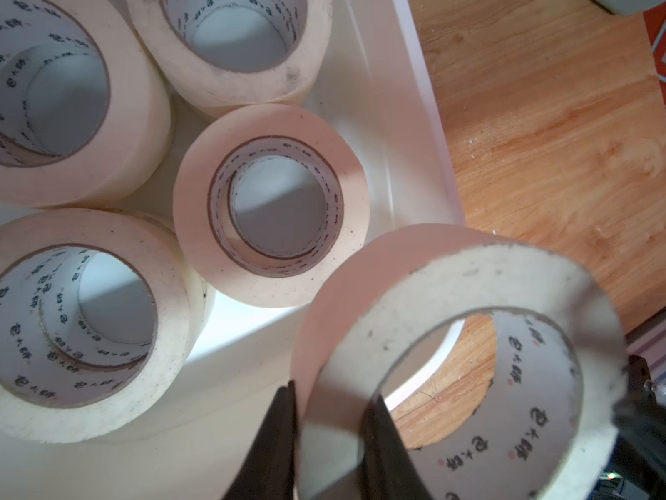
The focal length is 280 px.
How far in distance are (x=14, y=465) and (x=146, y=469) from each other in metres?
0.071

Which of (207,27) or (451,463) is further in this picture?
(207,27)

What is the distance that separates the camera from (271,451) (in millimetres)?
69

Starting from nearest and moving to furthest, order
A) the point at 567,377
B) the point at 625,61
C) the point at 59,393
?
the point at 567,377, the point at 59,393, the point at 625,61

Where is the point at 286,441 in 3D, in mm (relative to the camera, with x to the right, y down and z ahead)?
(-12, 47, 74)

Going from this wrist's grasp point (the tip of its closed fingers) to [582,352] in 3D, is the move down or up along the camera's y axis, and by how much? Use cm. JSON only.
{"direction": "up", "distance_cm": 1.9}

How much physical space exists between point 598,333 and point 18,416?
0.814ft

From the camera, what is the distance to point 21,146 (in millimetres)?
166

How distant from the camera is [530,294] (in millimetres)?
77

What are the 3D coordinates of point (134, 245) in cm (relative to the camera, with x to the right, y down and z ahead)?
(-10.6, -0.2, 14.6)

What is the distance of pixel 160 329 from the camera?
0.496ft

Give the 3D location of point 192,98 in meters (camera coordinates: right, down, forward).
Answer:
(-0.084, -0.085, 0.162)

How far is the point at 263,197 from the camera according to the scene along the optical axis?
0.757 feet

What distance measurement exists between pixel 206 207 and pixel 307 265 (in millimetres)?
68

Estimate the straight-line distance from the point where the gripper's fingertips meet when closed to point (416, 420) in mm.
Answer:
238

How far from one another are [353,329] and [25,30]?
0.782 ft

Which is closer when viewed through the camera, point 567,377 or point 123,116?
point 567,377

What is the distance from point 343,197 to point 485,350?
0.243m

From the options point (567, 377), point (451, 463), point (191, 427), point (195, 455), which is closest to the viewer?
point (567, 377)

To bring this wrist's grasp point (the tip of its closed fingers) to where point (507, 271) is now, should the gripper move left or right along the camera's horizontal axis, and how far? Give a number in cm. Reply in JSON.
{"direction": "right", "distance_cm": 4.8}

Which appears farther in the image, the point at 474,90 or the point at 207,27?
the point at 474,90

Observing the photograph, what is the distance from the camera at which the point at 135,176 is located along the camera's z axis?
0.542 feet

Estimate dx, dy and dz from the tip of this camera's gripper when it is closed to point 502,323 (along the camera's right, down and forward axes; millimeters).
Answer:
(74, -19, 26)

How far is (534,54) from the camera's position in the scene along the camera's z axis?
30.4 cm

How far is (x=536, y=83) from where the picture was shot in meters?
0.307

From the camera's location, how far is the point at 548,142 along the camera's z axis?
316mm

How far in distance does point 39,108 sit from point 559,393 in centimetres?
33.0
